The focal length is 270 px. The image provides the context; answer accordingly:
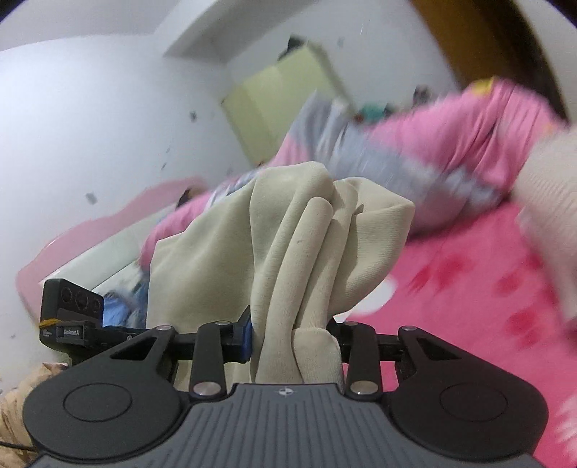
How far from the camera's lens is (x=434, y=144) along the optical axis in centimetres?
51.6

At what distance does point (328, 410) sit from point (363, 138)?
2.085ft

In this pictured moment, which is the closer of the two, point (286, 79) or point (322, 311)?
point (322, 311)

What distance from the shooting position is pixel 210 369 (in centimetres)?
6.4

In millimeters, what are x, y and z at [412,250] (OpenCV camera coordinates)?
(266, 3, 530)

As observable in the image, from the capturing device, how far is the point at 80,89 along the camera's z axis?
121.9cm

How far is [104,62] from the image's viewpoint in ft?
4.434

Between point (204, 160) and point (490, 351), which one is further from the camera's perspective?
point (204, 160)

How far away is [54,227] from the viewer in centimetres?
105.8

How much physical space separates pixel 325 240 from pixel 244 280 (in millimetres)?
58

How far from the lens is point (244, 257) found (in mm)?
151

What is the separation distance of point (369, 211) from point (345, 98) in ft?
7.924

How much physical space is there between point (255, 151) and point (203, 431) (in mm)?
2532

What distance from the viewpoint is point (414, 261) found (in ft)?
1.629

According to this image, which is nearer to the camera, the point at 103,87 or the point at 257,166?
the point at 103,87

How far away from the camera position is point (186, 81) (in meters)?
2.004

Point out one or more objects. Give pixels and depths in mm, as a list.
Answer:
- pink bedspread (469,305): 316 mm
- pale green cabinet (281,108): 2062 mm
- white wall (90,126): 1290 mm

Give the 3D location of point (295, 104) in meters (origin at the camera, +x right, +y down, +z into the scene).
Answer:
(0.071, -1.192, 2.005)
